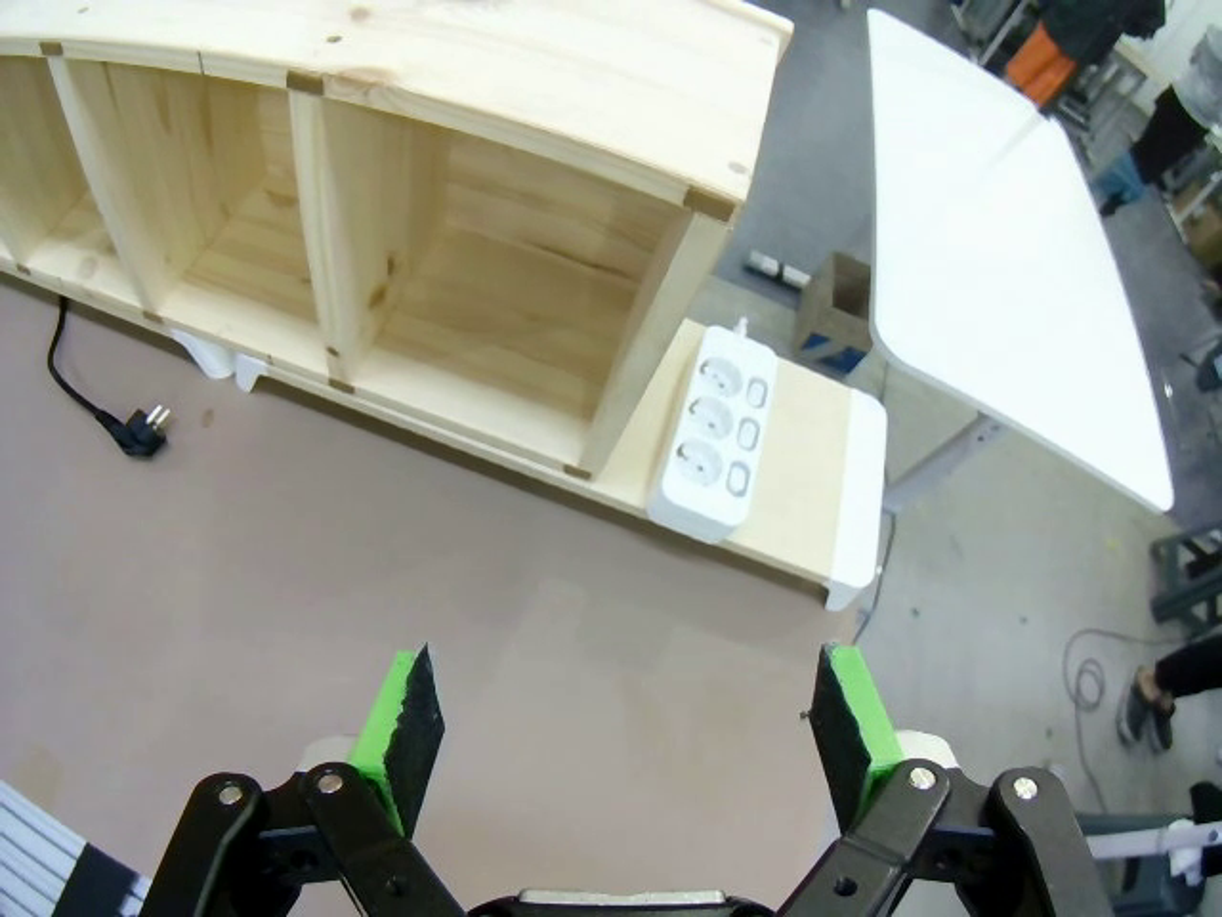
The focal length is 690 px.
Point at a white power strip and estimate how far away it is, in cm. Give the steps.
Position in the image: (711, 463)
Opposite edges: (679, 415), (762, 443)
Apparent size = √((762 − 679)² + (443 − 415)²) = 88 px
Real size ≈ 6.9 cm
Distance from the camera = focal length × real size ÷ apparent size = 690 × 6.9 ÷ 88 = 54.1 cm
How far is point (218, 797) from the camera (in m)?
0.082
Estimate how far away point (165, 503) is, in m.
0.473
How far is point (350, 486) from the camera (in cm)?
52.2
